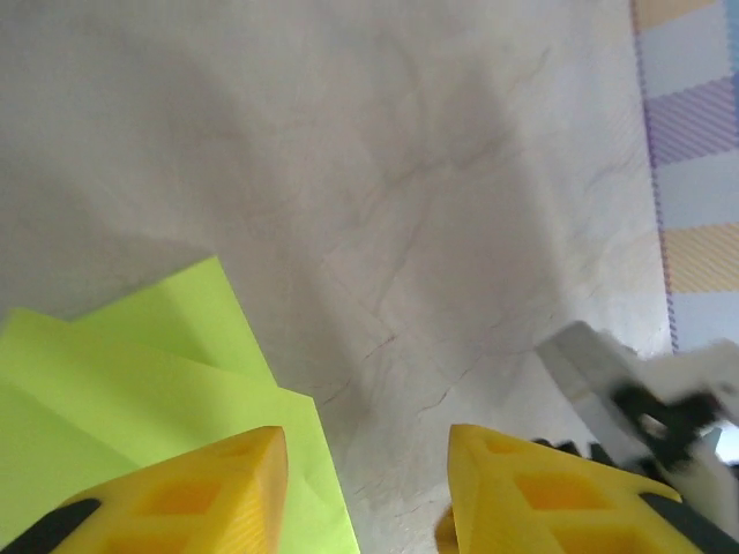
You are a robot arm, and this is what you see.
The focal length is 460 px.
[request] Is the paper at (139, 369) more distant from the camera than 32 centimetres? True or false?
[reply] false
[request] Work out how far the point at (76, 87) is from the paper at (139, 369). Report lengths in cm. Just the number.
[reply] 9.3
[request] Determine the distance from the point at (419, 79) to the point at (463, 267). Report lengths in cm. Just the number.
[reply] 11.3
